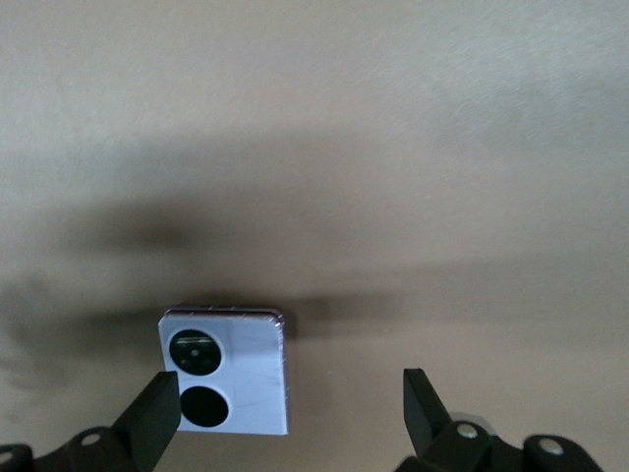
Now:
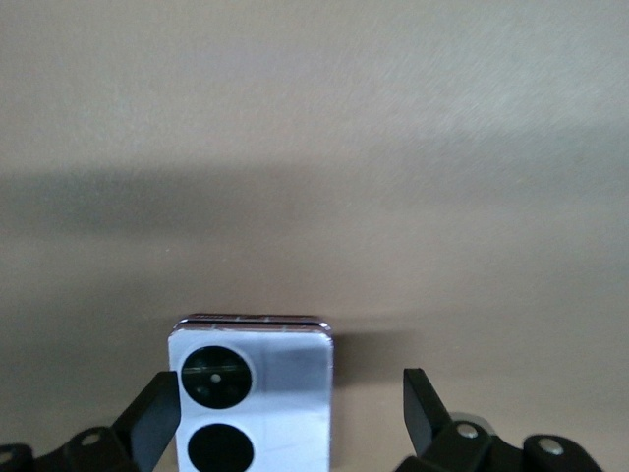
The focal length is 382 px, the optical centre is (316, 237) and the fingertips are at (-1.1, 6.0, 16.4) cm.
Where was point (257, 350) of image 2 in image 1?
[224, 332]
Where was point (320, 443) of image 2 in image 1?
[278, 402]
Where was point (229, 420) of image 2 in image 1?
[207, 384]
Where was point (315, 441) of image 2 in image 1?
[274, 400]
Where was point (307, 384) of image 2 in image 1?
[263, 358]
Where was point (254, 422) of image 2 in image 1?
[226, 385]
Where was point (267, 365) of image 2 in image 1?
[232, 343]
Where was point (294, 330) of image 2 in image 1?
[251, 318]
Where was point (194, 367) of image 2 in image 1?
[178, 344]
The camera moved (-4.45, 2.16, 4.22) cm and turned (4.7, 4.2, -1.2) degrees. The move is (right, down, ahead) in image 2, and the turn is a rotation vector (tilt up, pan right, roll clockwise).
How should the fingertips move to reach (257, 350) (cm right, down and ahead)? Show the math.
Same point in image 1: (224, 332)
Lens distortion: small
Corrected for the turn = (224, 332) rotated by (-4.7, -4.2, 1.2) degrees = (189, 366)
Shift in x = 189 - 257 = -68 px
Pixels from centre = 189 - 316 = -127 px
Depth = (focal length * move right - pixels from centre * move ahead) / shift = (382 * (-4.45) - (-127) * 4.22) / (-68) = (-1699.9 - (-535.94)) / (-68) = -1163.96 / (-68) = 17.1 cm
Right of the camera = (x - centre x) * depth / focal length = (257 - 316) * 17.1 / 382 = -2.6 cm
Down from the camera = (y - centre y) * depth / focal length = (350 - 237) * 17.1 / 382 = 5.1 cm
Offset = (right, down, depth) - fingertips = (-2.6, 5.1, 17.1) - (-1.1, 6.0, 16.4) = (-1.5, -0.9, 0.7) cm
Between the fingers? maybe
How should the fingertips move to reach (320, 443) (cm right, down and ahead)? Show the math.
Same point in image 1: (278, 402)
Lens distortion: small
Corrected for the turn = (278, 402) rotated by (-4.7, -4.2, 1.2) degrees = (243, 441)
Shift in x = 243 - 320 = -77 px
Pixels from centre = 243 - 316 = -73 px
Depth = (focal length * move right - pixels from centre * move ahead) / shift = (382 * (-4.45) - (-73) * 4.22) / (-77) = (-1699.9 - (-308.06)) / (-77) = -1391.84 / (-77) = 18.1 cm
Right of the camera = (x - centre x) * depth / focal length = (320 - 316) * 18.1 / 382 = 0.2 cm
Down from the camera = (y - centre y) * depth / focal length = (443 - 237) * 18.1 / 382 = 9.8 cm
Offset = (right, down, depth) - fingertips = (0.2, 9.8, 18.1) - (-1.1, 6.0, 16.4) = (1.3, 3.8, 1.7) cm
Between the fingers? no
